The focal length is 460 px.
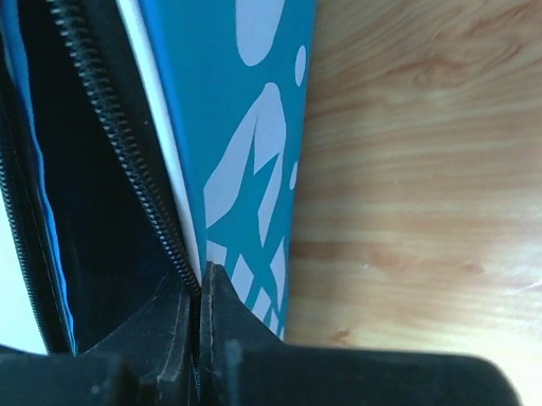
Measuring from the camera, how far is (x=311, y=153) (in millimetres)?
298

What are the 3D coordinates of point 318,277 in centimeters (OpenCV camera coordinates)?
(3.1, 5.2, 32.3)

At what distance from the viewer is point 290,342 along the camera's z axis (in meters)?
0.362

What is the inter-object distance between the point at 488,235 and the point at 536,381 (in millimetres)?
75

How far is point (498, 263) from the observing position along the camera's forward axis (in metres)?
0.237

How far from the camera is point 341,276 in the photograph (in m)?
0.309

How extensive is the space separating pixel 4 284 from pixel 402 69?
0.751 metres

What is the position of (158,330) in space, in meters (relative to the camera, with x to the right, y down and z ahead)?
(-0.021, 0.024, 0.083)

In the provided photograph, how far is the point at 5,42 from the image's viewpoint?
7.5cm

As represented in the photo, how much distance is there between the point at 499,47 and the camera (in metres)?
0.213

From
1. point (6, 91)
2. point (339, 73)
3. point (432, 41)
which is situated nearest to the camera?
point (6, 91)

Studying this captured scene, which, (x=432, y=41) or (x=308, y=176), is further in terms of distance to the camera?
(x=308, y=176)

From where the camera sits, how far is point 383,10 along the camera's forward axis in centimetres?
24.2

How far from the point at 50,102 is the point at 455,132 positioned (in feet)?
0.651

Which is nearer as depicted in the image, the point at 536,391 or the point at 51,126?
the point at 51,126

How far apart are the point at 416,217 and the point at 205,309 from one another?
187 mm

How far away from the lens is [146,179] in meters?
0.094

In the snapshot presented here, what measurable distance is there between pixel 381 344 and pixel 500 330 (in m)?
0.075

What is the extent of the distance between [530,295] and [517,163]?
2.47 inches

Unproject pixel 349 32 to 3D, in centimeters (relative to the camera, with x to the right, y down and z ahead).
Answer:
(4.1, -9.2, 25.8)

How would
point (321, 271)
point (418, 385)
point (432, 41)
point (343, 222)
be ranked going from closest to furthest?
point (418, 385) < point (432, 41) < point (343, 222) < point (321, 271)

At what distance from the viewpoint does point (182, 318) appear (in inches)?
3.59

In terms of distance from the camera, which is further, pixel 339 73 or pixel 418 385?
pixel 339 73
